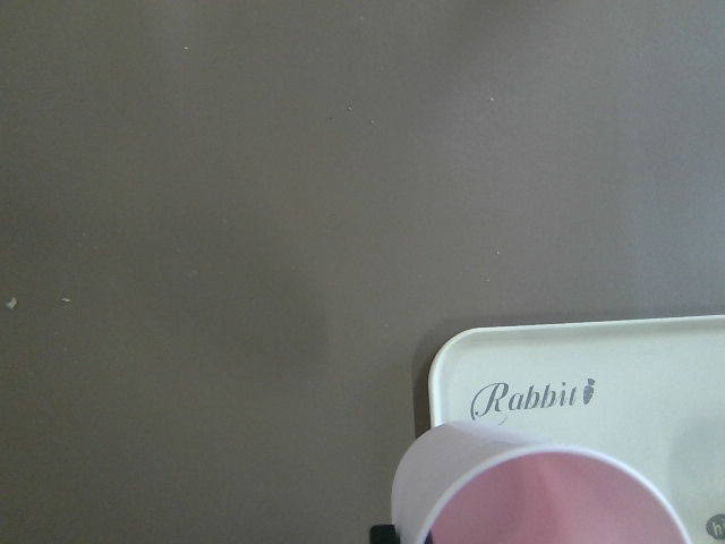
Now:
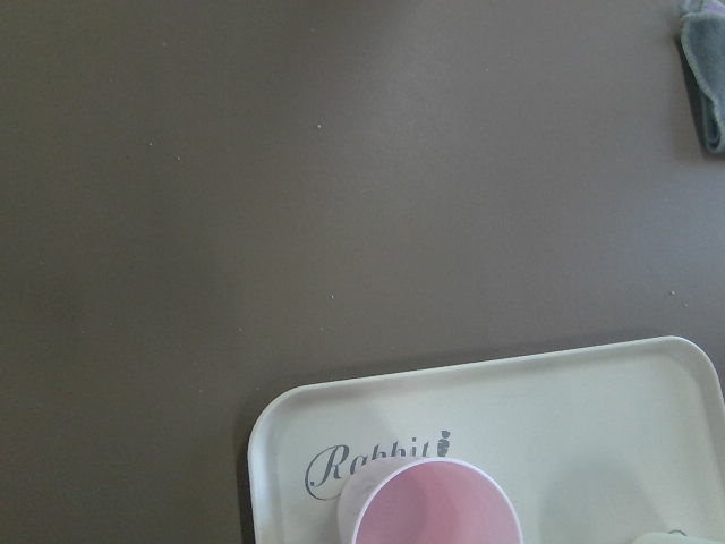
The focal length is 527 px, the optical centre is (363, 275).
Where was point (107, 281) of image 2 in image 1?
[311, 225]
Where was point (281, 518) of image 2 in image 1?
hidden
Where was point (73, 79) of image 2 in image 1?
[282, 43]
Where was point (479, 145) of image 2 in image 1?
[631, 122]
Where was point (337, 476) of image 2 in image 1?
[497, 409]
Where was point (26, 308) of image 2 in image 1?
[246, 244]
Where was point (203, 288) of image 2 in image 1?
[389, 237]
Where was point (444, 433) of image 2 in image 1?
[590, 381]
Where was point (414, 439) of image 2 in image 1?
[563, 383]
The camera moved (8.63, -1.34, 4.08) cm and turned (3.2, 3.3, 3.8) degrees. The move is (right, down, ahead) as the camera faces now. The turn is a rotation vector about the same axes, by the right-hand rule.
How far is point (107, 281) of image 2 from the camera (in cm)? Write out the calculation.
Same point in image 1: (311, 225)
Lens distortion: small
Without the rotation = (311, 225) rotated by (-3.2, -3.3, -3.8) degrees = (278, 259)
Parallax in x = 278 − 107 = 171 px
Pixels from centre = 278 − 363 = -85 px
Depth = (focal length × move right − pixels from centre × move ahead) / parallax = (527 × 8.63 − (-85) × 4.08) / 171 = (4548.01 − (-346.8)) / 171 = 4894.81 / 171 = 28.6 cm
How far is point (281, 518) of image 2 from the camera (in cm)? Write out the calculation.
Same point in image 1: hidden, so can't triangulate
Depth by eye ≈ 28.2 cm
